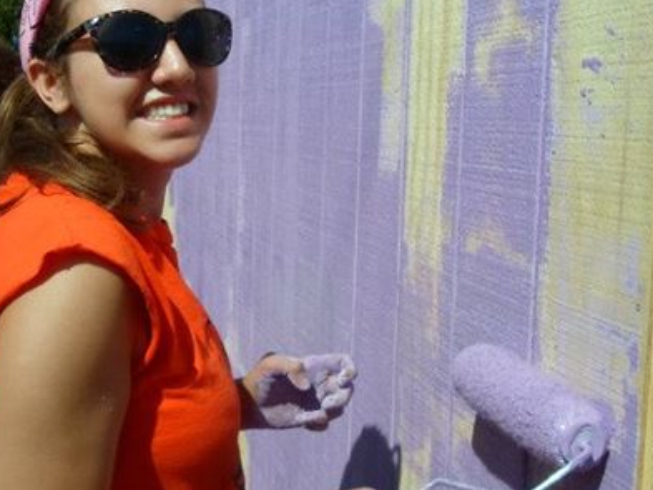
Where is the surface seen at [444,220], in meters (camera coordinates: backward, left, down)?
(-1.44, -0.17, -0.04)

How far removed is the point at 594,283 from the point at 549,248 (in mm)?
100

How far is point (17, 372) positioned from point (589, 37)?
0.69 metres

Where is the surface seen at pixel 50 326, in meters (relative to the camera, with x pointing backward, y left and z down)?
(-0.97, 0.28, 0.08)

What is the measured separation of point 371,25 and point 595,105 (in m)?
0.81

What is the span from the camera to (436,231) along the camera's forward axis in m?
1.47

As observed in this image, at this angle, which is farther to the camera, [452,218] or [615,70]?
[452,218]

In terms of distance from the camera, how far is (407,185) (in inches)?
62.3

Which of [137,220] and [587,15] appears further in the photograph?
[137,220]

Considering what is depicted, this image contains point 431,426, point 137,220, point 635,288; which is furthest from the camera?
point 431,426

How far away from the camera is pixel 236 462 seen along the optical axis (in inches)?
50.4

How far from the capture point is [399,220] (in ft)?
5.32

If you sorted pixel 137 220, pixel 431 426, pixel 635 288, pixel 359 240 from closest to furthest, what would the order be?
pixel 635 288, pixel 137 220, pixel 431 426, pixel 359 240

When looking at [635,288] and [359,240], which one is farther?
[359,240]

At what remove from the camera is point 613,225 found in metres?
1.00

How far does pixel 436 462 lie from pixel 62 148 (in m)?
0.72

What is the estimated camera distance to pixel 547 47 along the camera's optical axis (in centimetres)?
113

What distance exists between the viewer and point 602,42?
40.1 inches

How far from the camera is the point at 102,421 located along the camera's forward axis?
3.29 feet

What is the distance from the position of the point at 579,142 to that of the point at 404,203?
55 centimetres

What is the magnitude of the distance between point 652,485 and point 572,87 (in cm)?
42

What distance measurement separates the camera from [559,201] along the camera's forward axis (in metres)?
1.11

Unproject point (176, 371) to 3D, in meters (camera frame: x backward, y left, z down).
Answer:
(-1.12, 0.17, 0.15)
